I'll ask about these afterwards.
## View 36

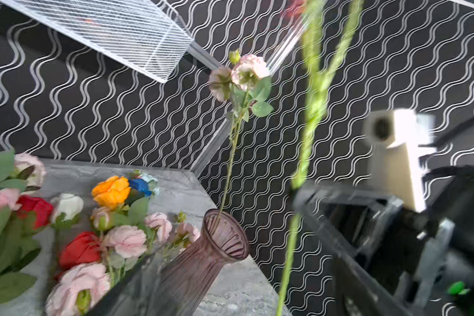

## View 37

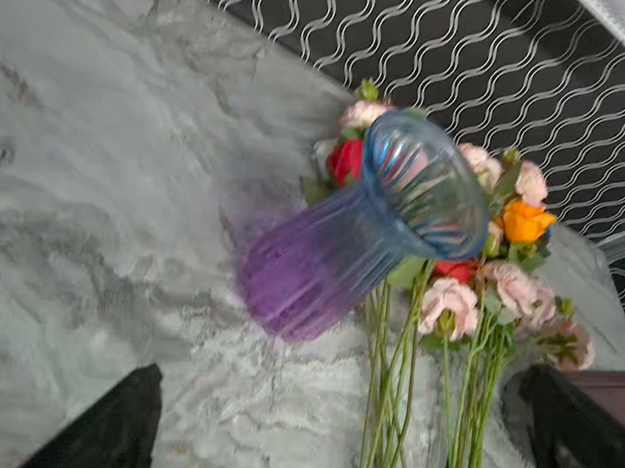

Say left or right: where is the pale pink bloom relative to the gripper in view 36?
left
